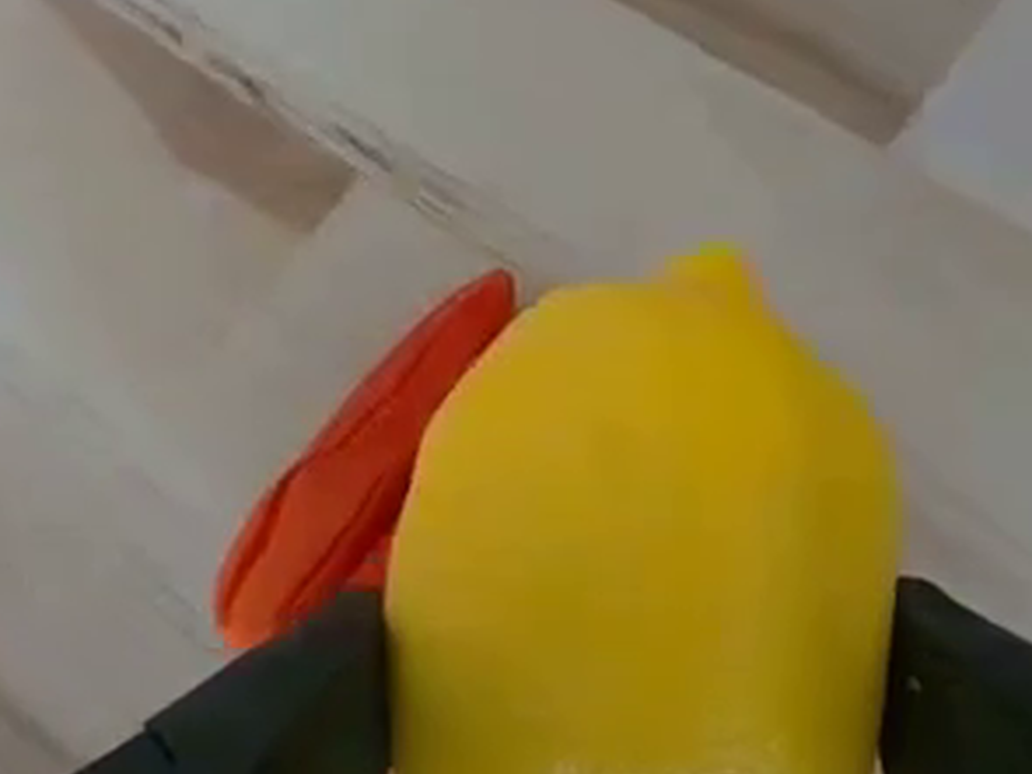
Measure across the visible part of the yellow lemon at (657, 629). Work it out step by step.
Physical size ≈ 4.2 cm
Opposite edges: (384, 597), (881, 656)
Apparent size = sqrt((881 - 384)^2 + (656 - 597)^2) = 500 px
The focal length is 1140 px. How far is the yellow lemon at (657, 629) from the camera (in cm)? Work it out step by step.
Depth = focal length * physical size / apparent size = 1140 * 4.2 / 500 = 9.6 cm
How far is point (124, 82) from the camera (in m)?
0.165
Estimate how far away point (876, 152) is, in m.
0.149
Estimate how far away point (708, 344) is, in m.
0.096
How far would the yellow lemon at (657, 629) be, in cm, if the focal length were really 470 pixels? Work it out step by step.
Depth = focal length * physical size / apparent size = 470 * 4.2 / 500 = 3.9 cm
